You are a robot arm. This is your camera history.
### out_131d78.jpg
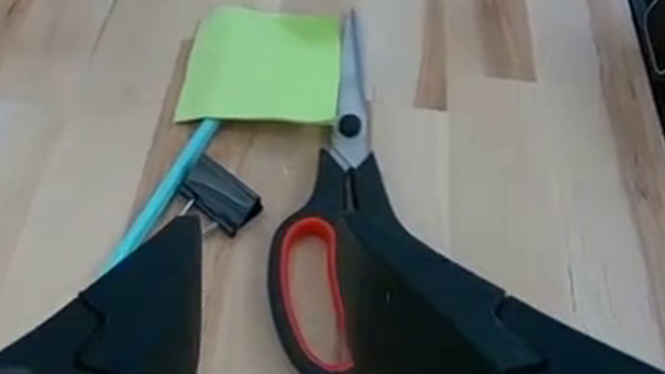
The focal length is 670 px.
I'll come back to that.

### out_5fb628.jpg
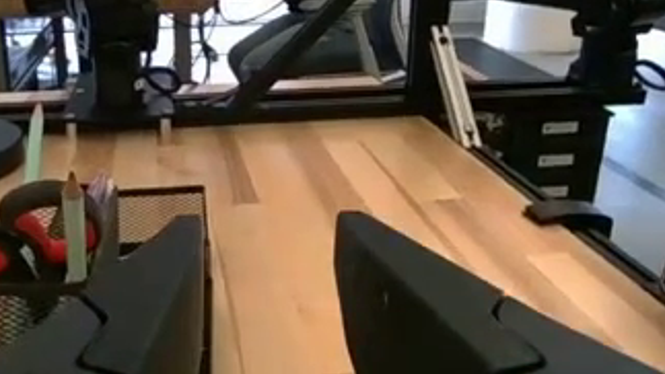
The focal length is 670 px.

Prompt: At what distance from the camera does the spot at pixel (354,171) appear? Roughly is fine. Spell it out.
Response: six hundred sixty-nine millimetres

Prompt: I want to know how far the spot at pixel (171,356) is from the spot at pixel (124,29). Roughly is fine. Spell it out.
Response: six hundred eighty-five millimetres

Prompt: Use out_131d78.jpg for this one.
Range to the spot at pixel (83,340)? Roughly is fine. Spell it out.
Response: sixty-three millimetres

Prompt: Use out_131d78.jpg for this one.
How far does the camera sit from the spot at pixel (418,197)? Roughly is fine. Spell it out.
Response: three hundred four millimetres

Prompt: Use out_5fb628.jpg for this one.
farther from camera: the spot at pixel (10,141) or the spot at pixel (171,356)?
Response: the spot at pixel (10,141)

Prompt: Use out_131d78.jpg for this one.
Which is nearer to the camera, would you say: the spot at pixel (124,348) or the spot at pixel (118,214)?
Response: the spot at pixel (124,348)

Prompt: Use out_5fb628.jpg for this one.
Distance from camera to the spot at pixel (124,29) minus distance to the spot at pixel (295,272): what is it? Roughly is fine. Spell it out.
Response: two hundred eight millimetres

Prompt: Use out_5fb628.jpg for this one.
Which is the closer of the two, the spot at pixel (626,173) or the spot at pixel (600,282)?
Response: the spot at pixel (600,282)

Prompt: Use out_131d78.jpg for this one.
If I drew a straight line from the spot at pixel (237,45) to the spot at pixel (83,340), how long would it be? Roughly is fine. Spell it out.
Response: two hundred seventy-nine millimetres

